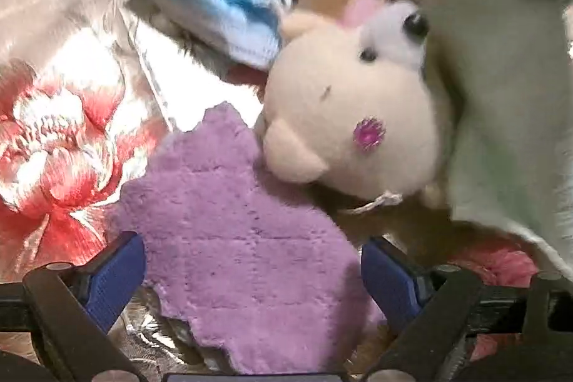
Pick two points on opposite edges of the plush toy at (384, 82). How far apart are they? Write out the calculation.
Real span ≈ 6.5 cm
Edge pixels: (277, 58), (446, 97)
Apparent span = √((446 - 277)² + (97 - 58)²) = 173 px
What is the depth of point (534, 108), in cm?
14.0
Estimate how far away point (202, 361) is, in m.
0.161
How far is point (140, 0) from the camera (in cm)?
22.1
